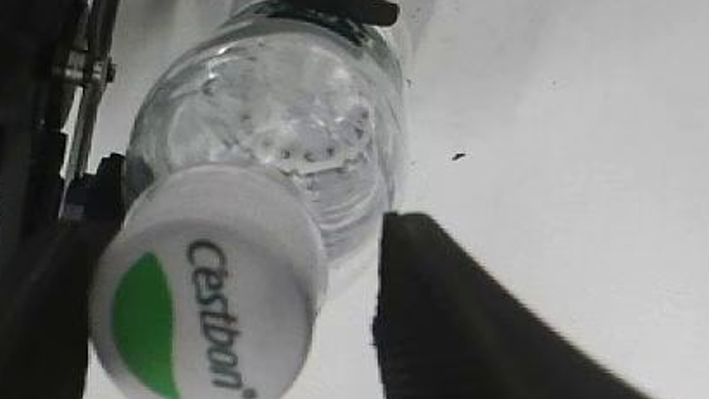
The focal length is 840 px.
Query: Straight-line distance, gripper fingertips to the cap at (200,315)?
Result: ~1.8 cm
